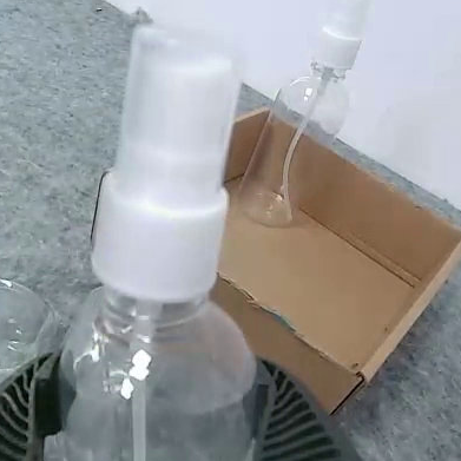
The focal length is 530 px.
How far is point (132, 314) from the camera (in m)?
0.10
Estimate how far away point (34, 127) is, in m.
0.38
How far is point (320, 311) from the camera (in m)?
0.31
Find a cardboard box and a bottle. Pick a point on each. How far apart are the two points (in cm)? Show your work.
Cardboard box: at (326, 292), depth: about 32.2 cm
Bottle: at (311, 104), depth: about 30.4 cm
Gap across the image: about 11.0 cm
Depth gap = 32.2 - 30.4 = 1.8 cm
Total distance = sqrt(gap across the image^2 + depth gap^2) = sqrt(11.0^2 + 1.8^2) = 11.1 cm
